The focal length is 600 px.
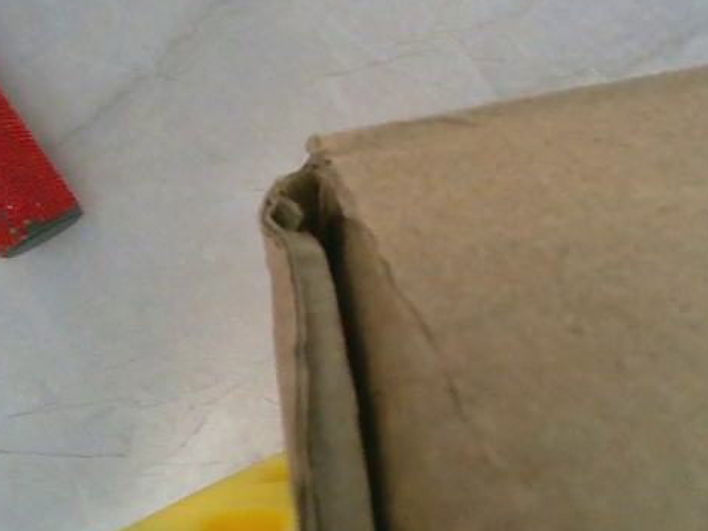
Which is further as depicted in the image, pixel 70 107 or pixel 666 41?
pixel 666 41

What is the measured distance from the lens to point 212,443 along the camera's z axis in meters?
0.291

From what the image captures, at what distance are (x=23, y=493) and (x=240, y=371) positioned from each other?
113 millimetres

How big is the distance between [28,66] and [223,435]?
0.195 m

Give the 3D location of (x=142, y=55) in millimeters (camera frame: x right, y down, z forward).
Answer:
(-99, -99, 276)

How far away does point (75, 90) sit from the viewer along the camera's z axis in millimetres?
271

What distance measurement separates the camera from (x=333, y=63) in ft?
0.970

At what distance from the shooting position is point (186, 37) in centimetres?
28.0

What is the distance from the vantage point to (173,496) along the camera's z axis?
0.944ft

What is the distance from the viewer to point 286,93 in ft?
0.956

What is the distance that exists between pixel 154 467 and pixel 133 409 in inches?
1.18

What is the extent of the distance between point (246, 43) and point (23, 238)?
136 mm

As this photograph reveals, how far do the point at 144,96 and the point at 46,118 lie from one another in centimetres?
4.5

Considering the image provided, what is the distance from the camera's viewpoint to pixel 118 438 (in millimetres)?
281

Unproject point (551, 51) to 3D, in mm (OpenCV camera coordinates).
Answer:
(106, -115, 320)

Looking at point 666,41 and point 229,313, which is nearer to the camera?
point 229,313

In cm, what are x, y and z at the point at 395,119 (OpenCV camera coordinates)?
(2.1, -7.4, 30.3)

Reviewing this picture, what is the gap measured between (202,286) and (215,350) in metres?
0.032

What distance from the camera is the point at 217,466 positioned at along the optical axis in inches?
11.48

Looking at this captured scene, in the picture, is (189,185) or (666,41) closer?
(189,185)

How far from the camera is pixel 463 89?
1.019 ft
